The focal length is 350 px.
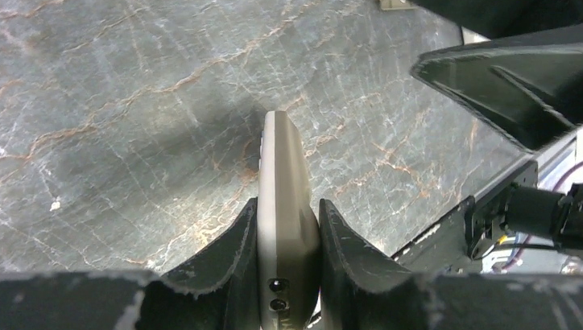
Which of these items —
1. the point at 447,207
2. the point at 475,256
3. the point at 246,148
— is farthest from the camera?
the point at 475,256

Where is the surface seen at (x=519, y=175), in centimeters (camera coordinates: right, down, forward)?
(32.0, 1.5, 47.9)

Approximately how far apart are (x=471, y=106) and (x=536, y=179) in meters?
0.446

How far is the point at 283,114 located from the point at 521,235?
0.458 m

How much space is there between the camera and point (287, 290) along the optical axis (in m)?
0.107

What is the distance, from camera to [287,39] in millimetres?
233

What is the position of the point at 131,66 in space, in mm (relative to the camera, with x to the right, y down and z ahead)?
(-82, -51, 179)

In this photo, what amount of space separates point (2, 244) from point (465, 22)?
11.33 inches

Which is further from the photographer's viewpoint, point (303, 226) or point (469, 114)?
point (469, 114)

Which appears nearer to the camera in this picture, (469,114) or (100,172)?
(100,172)

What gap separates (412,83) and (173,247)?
0.248 meters

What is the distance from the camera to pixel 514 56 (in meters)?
0.154

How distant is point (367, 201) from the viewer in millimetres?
305

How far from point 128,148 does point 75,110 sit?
0.030 m

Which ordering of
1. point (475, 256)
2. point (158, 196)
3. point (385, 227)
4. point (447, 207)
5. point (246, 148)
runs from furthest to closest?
point (475, 256), point (447, 207), point (385, 227), point (246, 148), point (158, 196)

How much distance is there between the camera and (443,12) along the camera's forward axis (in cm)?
22.4

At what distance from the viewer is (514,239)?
0.489 metres

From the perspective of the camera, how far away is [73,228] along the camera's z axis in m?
0.174

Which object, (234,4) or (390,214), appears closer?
(234,4)

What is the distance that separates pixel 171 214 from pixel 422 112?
9.85 inches

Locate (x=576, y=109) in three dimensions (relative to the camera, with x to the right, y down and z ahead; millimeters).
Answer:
(135, -26, 161)

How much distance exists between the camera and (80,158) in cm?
17.2

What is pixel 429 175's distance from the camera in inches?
14.04
